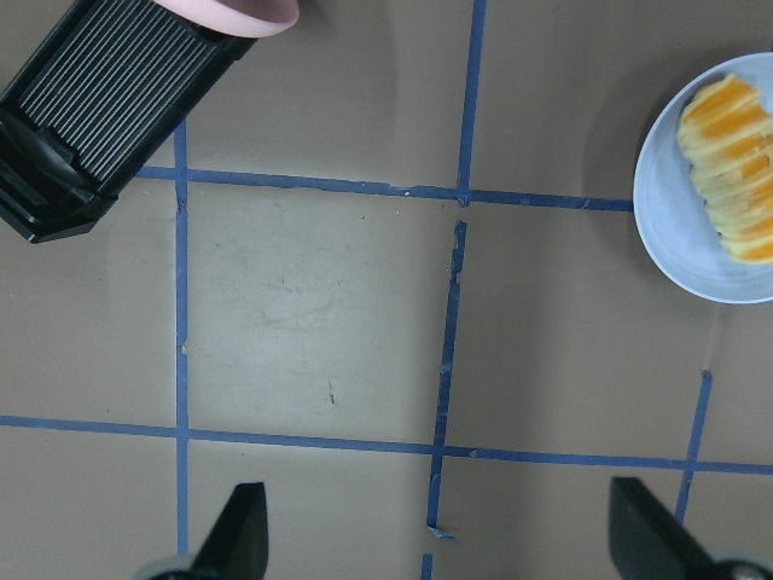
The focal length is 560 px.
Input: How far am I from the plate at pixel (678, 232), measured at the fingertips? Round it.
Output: 41 cm
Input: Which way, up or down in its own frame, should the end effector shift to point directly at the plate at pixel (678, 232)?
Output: up
